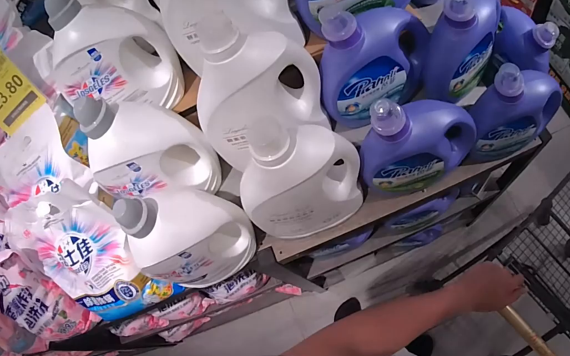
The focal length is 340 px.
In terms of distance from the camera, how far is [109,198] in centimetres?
64.9

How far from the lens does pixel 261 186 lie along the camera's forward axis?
51.7 centimetres

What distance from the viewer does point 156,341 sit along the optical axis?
144.3cm

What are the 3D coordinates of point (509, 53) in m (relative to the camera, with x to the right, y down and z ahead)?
(0.497, -0.300, 0.622)

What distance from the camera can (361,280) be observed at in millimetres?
1494

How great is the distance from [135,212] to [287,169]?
24.4 cm

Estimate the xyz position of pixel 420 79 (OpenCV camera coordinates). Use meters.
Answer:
(0.275, -0.211, 0.654)

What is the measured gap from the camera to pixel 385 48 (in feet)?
1.71

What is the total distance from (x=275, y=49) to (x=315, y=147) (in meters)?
0.15

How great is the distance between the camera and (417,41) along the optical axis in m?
0.59

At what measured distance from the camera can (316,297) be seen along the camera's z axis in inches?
58.63

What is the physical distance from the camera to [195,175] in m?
0.66

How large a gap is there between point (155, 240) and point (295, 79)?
0.36 m

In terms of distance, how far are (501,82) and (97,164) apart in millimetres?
716

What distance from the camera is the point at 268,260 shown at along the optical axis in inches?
29.62

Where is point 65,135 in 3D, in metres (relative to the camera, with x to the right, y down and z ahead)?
(-0.448, -0.092, 0.584)
